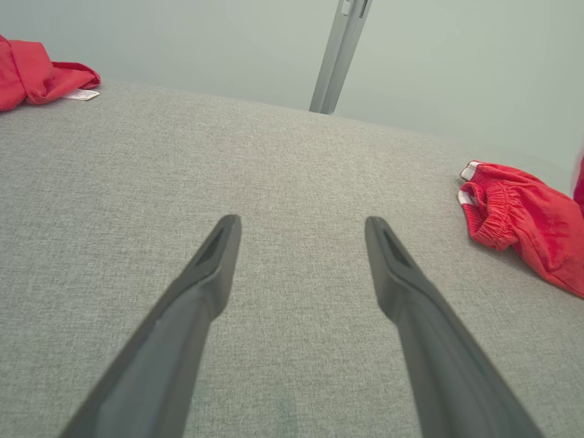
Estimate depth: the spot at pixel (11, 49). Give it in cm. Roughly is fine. Measured from the camera, the spot at pixel (11, 49) is 28 centimetres away.
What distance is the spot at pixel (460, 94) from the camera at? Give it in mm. Along the camera's viewing axis, the spot at pixel (460, 94) is 820 millimetres out.
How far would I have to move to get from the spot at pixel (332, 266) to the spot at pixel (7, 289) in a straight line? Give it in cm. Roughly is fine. The real-world distance between the spot at pixel (332, 266) and the spot at pixel (7, 289) is approximately 20 centimetres.
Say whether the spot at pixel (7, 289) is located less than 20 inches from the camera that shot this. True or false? true
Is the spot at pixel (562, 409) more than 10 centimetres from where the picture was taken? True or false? true
